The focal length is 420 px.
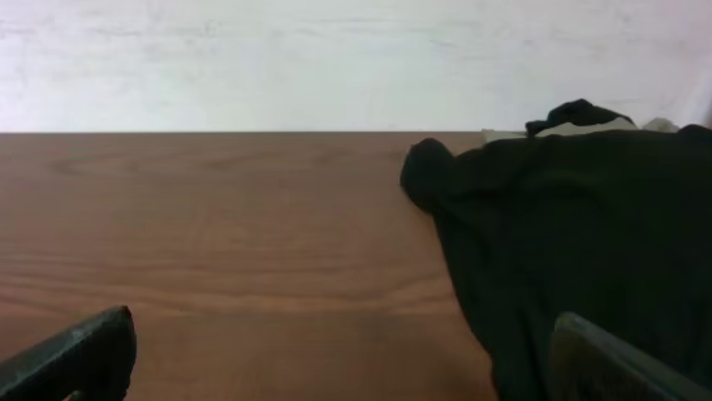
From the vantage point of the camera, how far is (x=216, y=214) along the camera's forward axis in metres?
0.43

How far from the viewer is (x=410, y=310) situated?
326mm

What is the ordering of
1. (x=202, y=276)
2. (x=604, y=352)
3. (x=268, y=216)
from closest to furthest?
1. (x=604, y=352)
2. (x=202, y=276)
3. (x=268, y=216)

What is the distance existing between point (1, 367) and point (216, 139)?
0.54 m

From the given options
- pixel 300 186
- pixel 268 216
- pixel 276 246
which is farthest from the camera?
pixel 300 186

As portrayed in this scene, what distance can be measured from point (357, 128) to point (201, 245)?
1.001 ft

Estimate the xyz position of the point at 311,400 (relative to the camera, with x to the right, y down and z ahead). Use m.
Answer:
(-0.027, 0.123, 0.261)

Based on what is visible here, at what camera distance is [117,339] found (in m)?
0.09

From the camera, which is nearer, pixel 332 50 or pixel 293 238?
pixel 293 238

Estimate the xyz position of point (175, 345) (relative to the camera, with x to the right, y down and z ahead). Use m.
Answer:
(-0.126, 0.101, 0.292)

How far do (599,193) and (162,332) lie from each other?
366mm

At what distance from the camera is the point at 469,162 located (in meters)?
0.46

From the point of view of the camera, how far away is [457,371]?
0.28m

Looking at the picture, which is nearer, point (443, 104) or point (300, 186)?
point (300, 186)

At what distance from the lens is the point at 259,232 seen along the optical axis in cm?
40.3

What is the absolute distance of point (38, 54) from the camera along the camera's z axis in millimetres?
536

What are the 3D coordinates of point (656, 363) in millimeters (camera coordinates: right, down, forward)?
(51, 28, 74)

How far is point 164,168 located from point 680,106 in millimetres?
712

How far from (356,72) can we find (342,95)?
37 millimetres

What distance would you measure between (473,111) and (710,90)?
1.083ft

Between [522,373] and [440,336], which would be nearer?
[522,373]

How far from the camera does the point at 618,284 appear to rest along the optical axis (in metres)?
0.29

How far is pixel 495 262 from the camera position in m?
0.36
